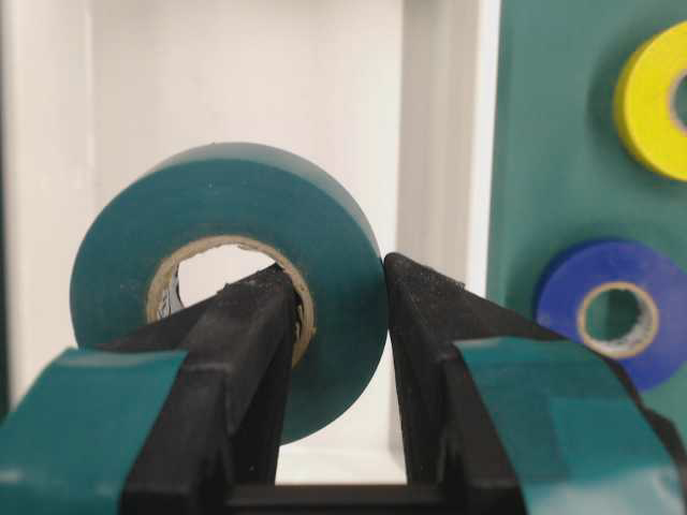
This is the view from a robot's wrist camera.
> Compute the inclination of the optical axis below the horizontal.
82°
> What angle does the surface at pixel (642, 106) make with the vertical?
87°
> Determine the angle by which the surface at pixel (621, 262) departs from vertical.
87°
